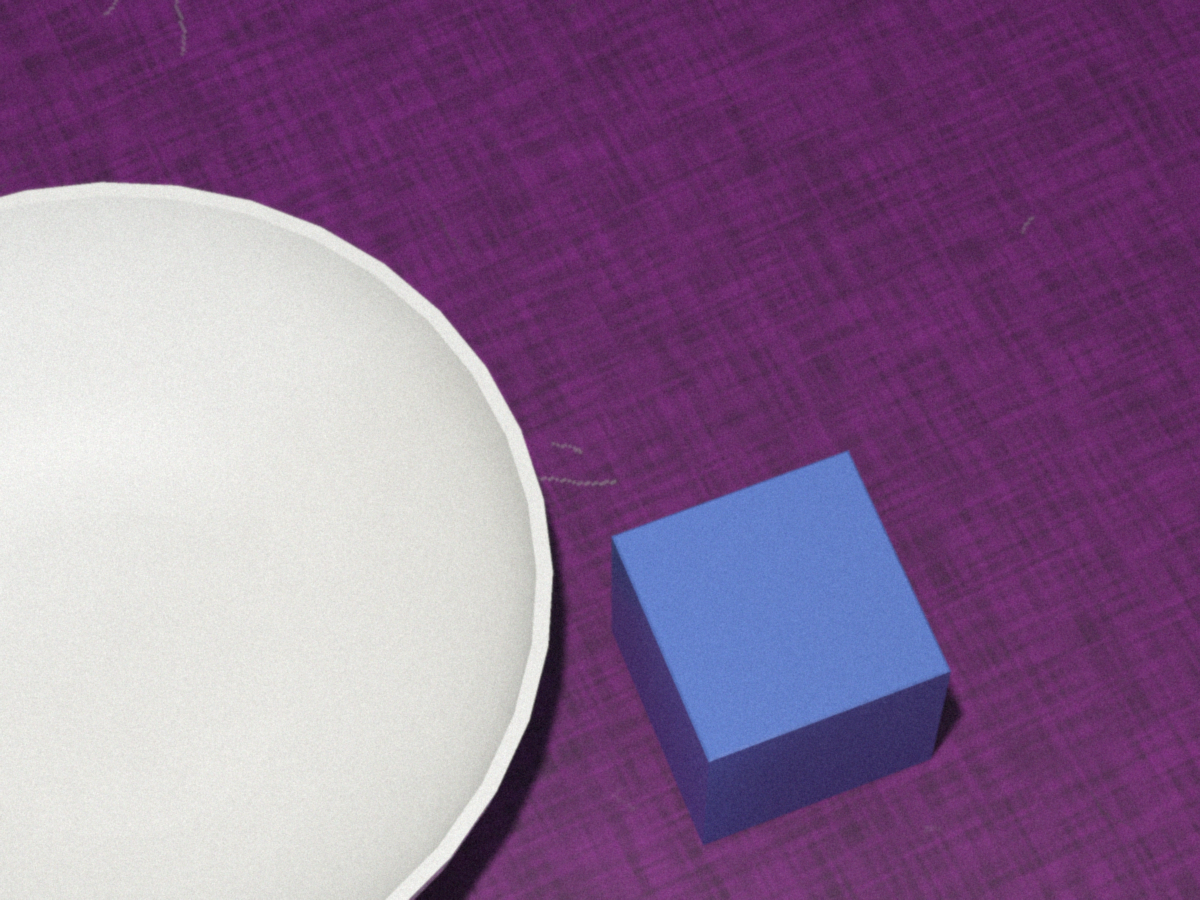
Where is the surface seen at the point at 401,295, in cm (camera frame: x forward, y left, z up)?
(73.4, 3.9, 3.0)

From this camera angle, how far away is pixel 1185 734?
747mm

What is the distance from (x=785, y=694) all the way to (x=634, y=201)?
0.468ft

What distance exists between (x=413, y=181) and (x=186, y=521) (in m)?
0.093

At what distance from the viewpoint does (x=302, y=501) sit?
76.1 centimetres

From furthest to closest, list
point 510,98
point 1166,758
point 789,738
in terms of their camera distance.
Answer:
point 510,98 > point 1166,758 > point 789,738

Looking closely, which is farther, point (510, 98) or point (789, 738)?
point (510, 98)

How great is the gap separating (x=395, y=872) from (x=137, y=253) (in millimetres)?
140

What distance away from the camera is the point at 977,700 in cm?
75.0

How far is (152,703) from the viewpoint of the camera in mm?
746

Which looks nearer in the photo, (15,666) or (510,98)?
(15,666)

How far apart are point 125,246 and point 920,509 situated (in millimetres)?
171

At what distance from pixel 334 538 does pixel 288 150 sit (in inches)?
3.72

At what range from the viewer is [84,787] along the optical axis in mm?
738

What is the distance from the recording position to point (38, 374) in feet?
2.508

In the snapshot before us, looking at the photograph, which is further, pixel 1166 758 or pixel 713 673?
pixel 1166 758

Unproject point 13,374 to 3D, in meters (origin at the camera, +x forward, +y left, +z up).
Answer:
(0.763, 0.120, 0.015)

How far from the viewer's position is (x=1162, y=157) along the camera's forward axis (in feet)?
2.630

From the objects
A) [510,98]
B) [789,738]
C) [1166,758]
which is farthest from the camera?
[510,98]

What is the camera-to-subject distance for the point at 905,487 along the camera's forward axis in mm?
769

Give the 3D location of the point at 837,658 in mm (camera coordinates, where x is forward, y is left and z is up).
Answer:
(701, -45, -39)

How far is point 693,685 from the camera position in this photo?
0.699 m

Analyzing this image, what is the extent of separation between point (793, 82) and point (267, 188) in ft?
0.380
